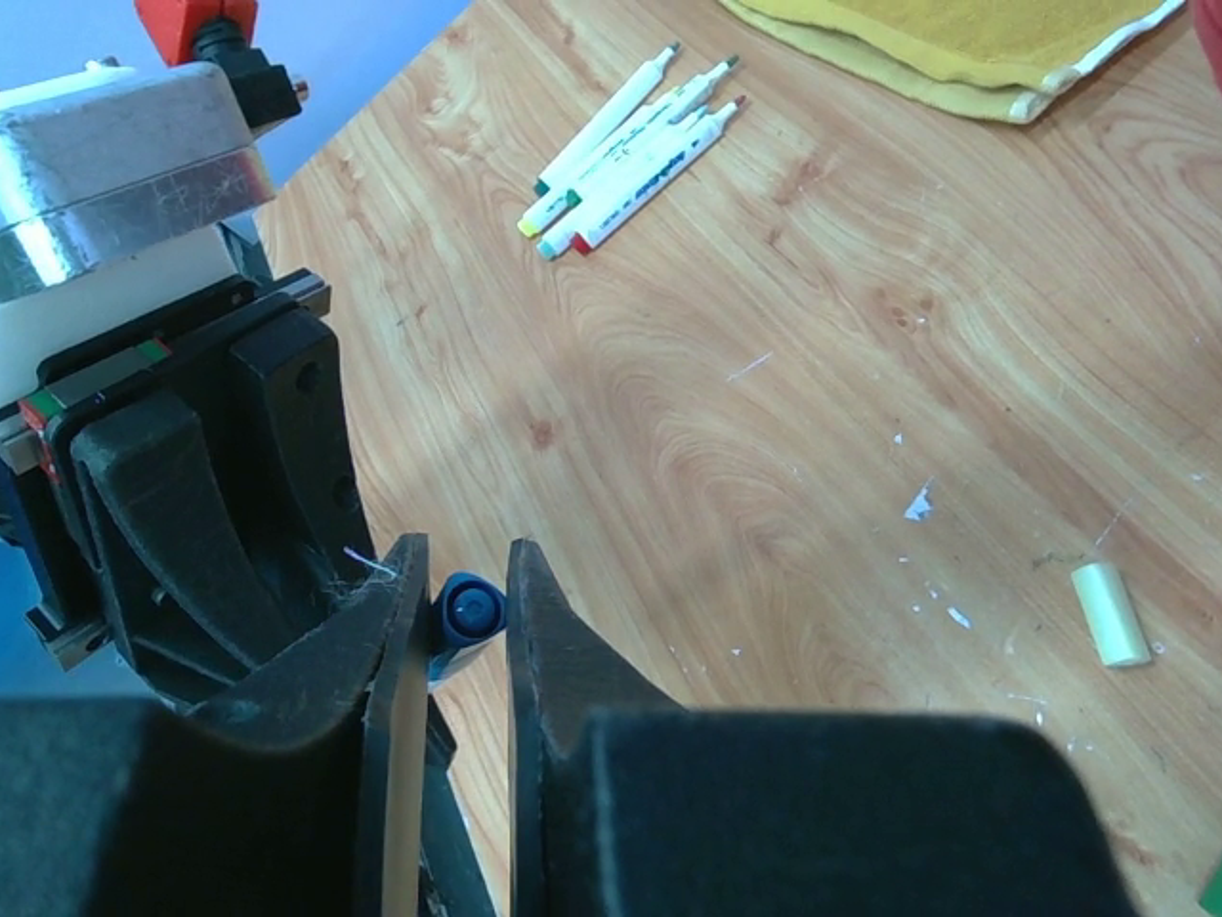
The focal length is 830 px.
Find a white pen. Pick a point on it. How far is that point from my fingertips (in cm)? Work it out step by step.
Where the fingertips would meet: pixel (472, 562), depth ≈ 14.9 cm
White pen: pixel (629, 96), depth ≈ 42.7 cm
Ahead = object depth − fingertip depth = 42.7 − 14.9 = 27.8 cm
Right of the fingertips ≈ 7.0 cm
Down from the fingertips ≈ -20.6 cm
Straight-line distance = √(ahead² + right² + down²) = √(27.8² + 7.0² + (-20.6)²) = 35.3 cm
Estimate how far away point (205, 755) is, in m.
0.04
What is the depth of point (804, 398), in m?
0.33
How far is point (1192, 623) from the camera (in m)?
0.24
